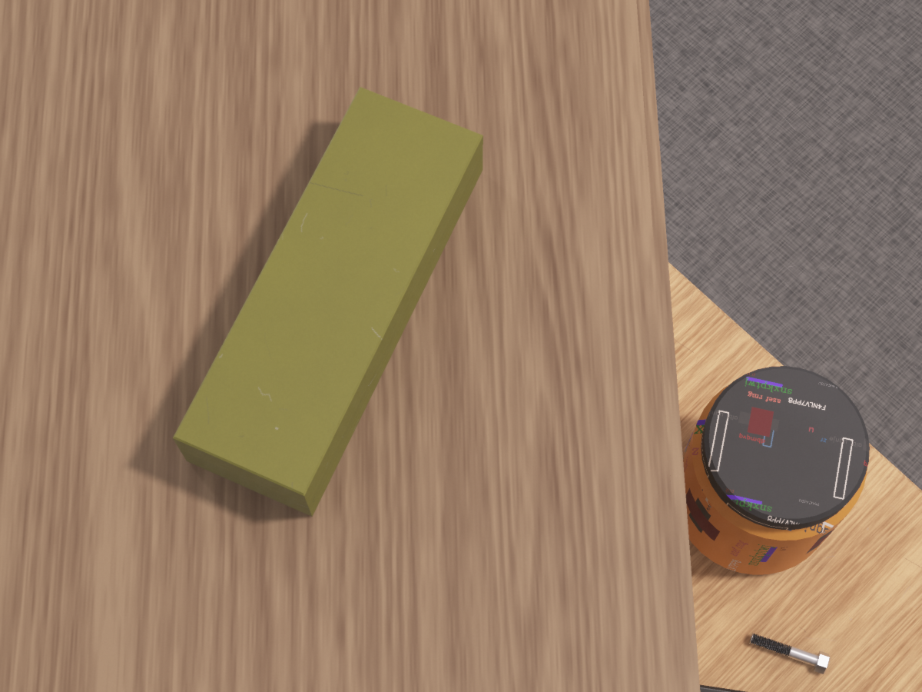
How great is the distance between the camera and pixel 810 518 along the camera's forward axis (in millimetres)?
724

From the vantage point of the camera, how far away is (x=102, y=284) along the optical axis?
1.556 ft

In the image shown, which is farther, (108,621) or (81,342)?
(81,342)

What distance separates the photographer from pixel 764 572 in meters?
0.806

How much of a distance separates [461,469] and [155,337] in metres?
0.099

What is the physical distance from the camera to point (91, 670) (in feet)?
1.425

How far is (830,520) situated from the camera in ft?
2.430

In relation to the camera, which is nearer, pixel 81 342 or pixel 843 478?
pixel 81 342

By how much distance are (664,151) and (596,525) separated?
4.122 ft

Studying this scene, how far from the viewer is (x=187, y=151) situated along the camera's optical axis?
48.9 centimetres

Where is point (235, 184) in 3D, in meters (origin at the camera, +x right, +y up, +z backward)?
(-0.069, 0.050, -0.485)

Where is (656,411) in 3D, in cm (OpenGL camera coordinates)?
(5.7, -1.9, -45.9)

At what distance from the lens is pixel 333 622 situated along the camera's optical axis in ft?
1.438

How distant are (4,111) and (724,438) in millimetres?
377

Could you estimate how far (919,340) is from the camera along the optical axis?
1589mm

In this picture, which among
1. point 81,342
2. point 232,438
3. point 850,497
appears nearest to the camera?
point 232,438

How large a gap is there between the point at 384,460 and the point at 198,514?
0.180 feet
